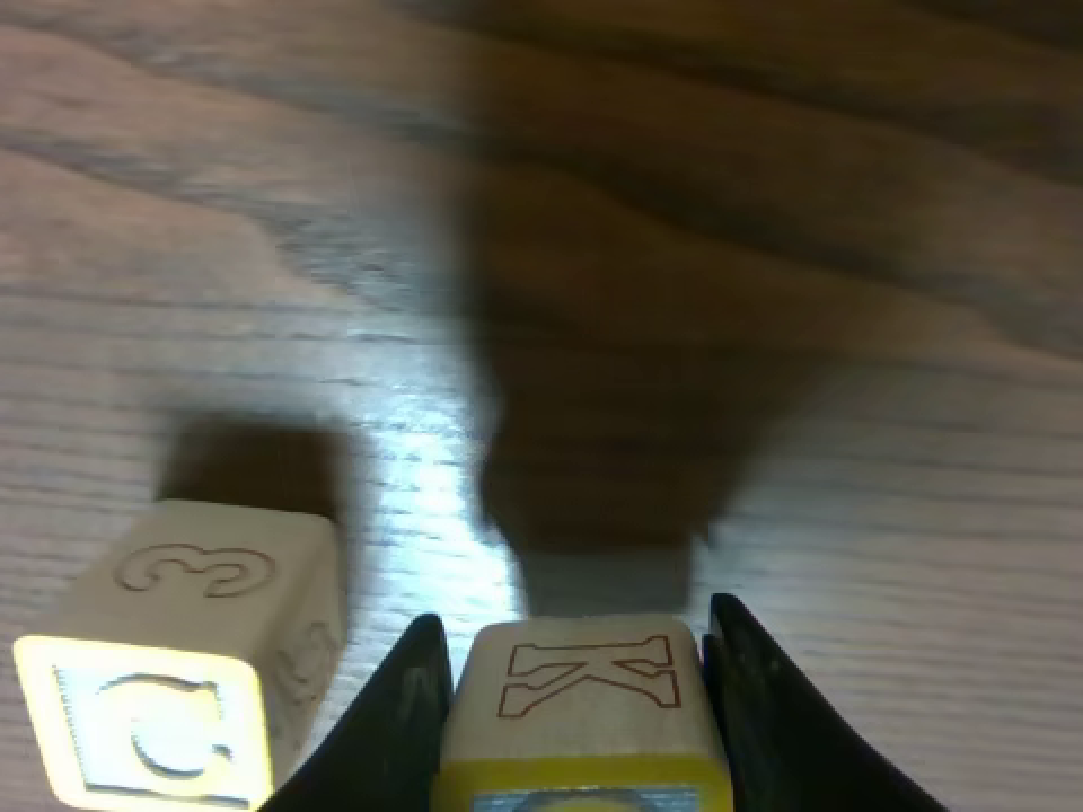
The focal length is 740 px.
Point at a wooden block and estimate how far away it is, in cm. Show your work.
Position in the image: (580, 731)
Edges: (450, 713), (711, 713)
Size in the image = 711 − 450 = 261 px
Physical size ≈ 2.9 cm
Distance = focal length × physical size ÷ size in the image = 740 × 2.9 ÷ 261 = 8.2 cm
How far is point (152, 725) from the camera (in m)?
0.090
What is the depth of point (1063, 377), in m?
0.096
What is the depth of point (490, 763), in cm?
7.6
